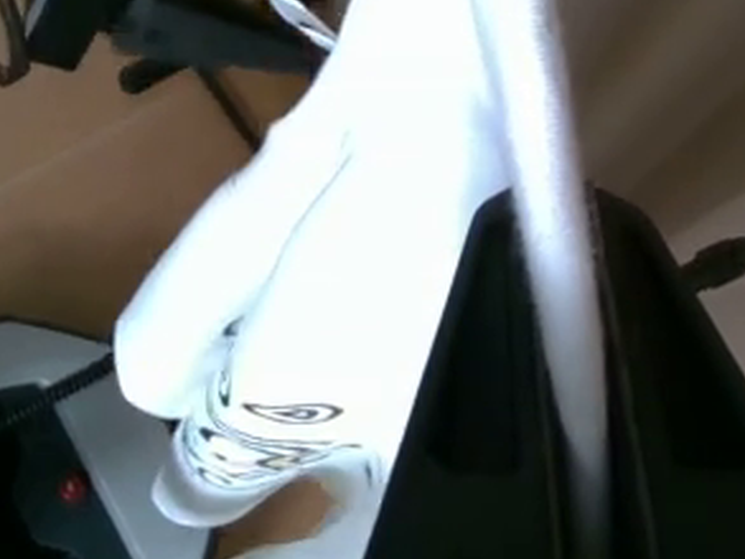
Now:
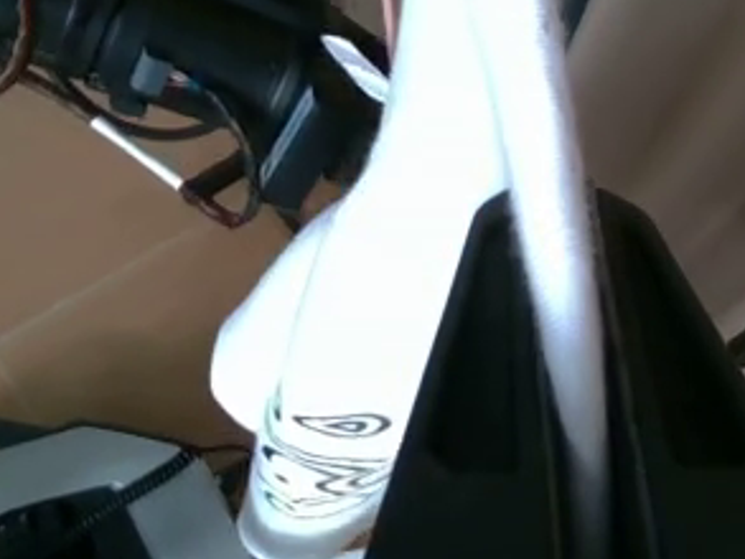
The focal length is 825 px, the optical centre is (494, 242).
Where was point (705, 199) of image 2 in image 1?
[664, 120]
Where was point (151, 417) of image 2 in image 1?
[82, 315]
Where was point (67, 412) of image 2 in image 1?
out of view
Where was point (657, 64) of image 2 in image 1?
out of view
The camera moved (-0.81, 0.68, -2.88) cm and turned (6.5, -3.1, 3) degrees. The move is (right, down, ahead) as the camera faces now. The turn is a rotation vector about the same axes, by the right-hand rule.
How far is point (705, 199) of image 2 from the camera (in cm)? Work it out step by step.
In image 1: (664, 120)
Lens distortion: small
Without the rotation = (664, 120) rotated by (-6.5, 3.1, -3) degrees = (705, 204)
Shift in y = 204 - 199 = 5 px, too small to triangulate
Depth ≈ 103.3 cm
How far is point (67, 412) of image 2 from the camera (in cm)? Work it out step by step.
In image 1: out of view, so can't triangulate
Depth ≈ 120.4 cm
